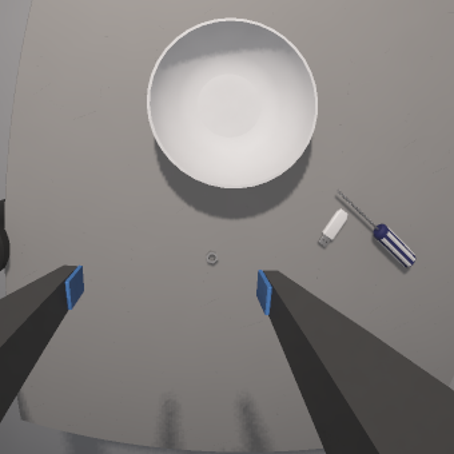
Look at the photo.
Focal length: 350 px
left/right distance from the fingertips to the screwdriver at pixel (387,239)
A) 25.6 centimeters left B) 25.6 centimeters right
B
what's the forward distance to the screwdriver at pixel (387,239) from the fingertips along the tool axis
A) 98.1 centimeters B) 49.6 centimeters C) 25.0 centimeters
C
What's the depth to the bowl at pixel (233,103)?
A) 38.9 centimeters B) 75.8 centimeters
A
